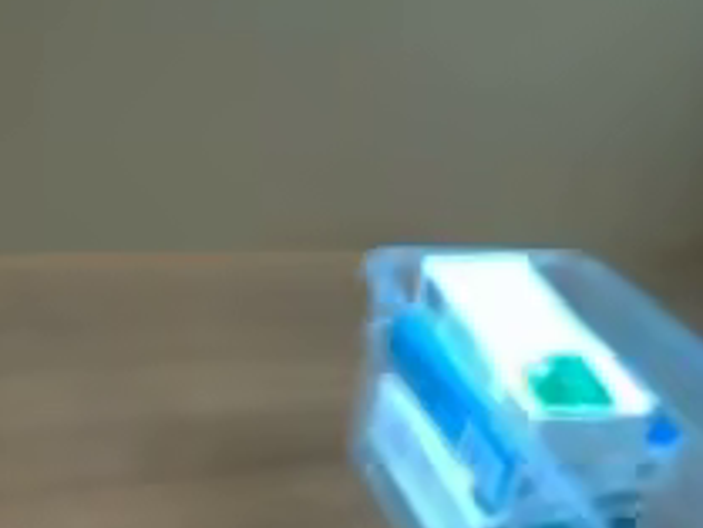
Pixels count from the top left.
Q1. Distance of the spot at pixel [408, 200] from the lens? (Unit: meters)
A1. 0.763 m.

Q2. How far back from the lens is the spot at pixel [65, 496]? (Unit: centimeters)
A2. 46.2 cm.

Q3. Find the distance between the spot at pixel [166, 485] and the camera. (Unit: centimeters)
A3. 48.2 cm.

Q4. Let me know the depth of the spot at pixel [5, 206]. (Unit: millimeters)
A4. 631 mm.

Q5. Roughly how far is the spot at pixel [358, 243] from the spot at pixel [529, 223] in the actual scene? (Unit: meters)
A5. 0.143 m.

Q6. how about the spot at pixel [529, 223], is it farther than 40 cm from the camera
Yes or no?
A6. Yes.

